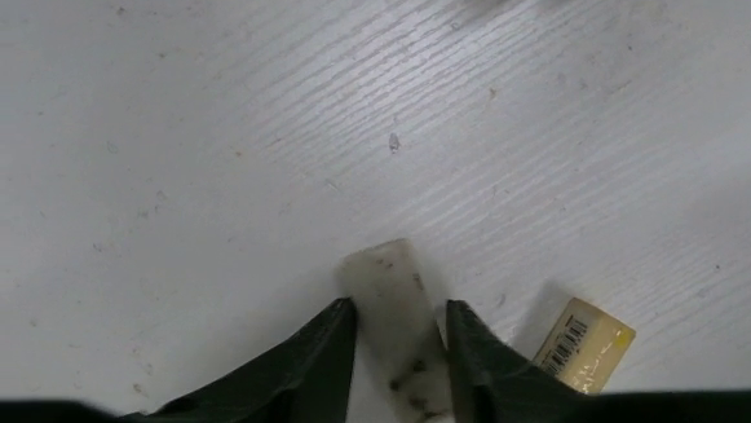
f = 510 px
The width across the small white eraser-like block at (380,276) works out to 2.2 cm.
The image puts the small white eraser-like block at (380,276) at a depth of 15.0 cm.
The longest side of the small white eraser-like block at (380,276) is approximately 5.6 cm.
